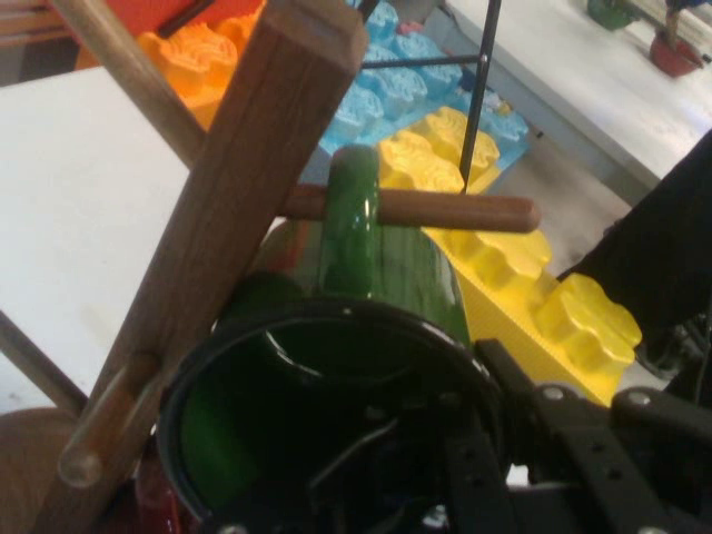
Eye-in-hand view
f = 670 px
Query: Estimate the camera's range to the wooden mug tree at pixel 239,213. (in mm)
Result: 162 millimeters
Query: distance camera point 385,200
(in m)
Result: 0.160 meters
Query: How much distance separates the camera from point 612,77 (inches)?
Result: 55.3 inches
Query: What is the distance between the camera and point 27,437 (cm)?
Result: 33.5 centimeters
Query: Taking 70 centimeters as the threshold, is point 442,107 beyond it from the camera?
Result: Yep
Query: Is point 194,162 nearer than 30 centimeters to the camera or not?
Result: Yep
